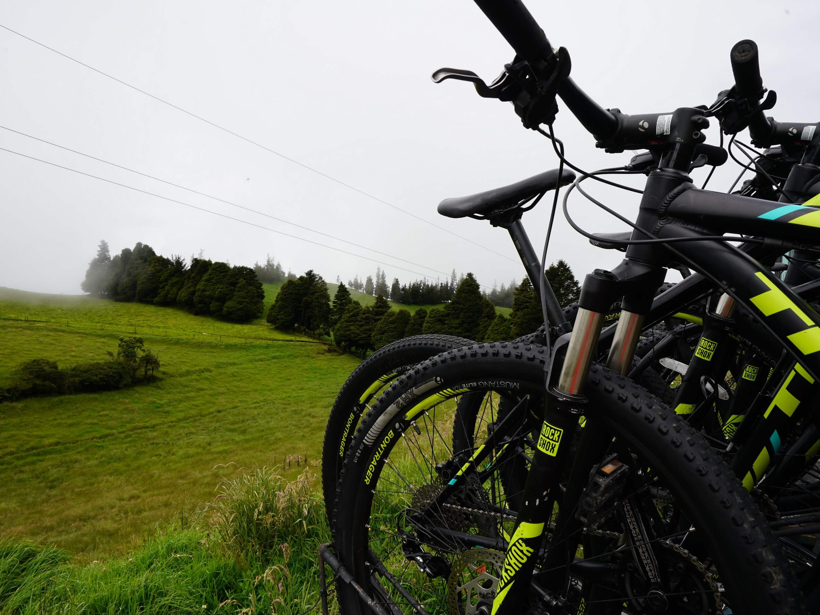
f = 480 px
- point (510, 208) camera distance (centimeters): 81.0
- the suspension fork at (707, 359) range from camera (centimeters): 85.8
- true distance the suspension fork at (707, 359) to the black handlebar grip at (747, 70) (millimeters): 469
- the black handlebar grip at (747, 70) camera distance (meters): 0.650
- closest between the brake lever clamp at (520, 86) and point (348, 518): brake lever clamp at (520, 86)
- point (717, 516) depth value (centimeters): 51.5
